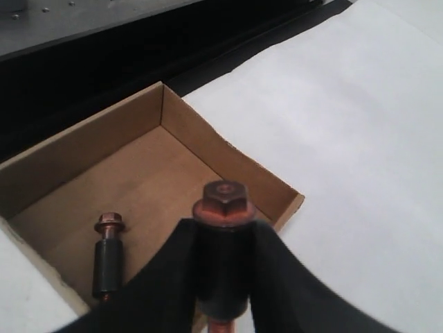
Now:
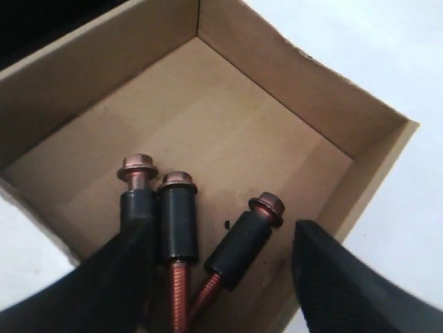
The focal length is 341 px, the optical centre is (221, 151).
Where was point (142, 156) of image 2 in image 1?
[114, 214]
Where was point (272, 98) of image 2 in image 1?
[213, 172]
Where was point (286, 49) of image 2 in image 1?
[220, 141]
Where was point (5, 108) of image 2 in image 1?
[19, 178]
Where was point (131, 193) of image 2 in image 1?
[104, 242]
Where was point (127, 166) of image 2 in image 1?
[102, 221]
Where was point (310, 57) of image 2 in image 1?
[235, 148]
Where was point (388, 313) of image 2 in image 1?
on the gripper
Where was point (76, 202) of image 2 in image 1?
[60, 247]
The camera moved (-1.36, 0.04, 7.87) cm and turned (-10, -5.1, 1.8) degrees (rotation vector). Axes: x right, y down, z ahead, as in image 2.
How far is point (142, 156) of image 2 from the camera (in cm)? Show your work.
Same point in image 1: (114, 214)
Lens distortion: small
With the camera's turn undone = (114, 214) rotated by (10, 5.1, -1.8) degrees = (149, 156)
Disparity in x = 149 - 142 = 7 px, too small to triangulate
Depth ≈ 17.6 cm
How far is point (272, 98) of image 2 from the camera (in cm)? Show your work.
Same point in image 1: (213, 172)
Lens distortion: small
With the camera's turn undone = (213, 172) rotated by (10, 5.1, -1.8) degrees = (243, 112)
Disparity in x = 243 - 272 = -29 px
Pixels from centre = 243 - 221 = 22 px
Depth = (focal length × move right - pixels from centre × move ahead) / disparity = (341 × (-1.36) - 22 × 7.87) / (-29) = (-463.76 - 173.14) / (-29) = -636.9 / (-29) = 22.0 cm
